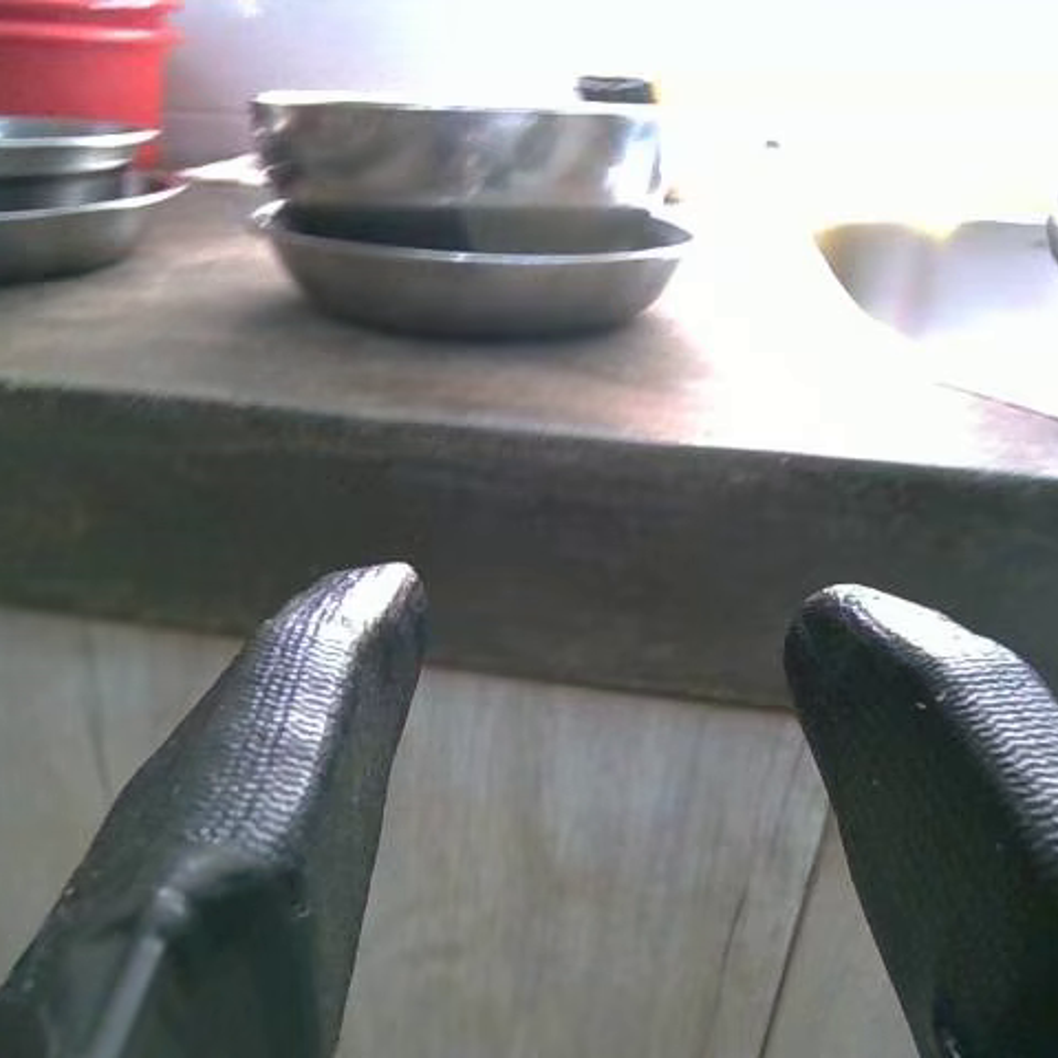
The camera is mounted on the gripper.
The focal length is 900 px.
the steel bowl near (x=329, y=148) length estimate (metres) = 0.134
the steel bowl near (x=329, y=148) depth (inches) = 10.7
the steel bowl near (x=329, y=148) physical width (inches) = 1.1
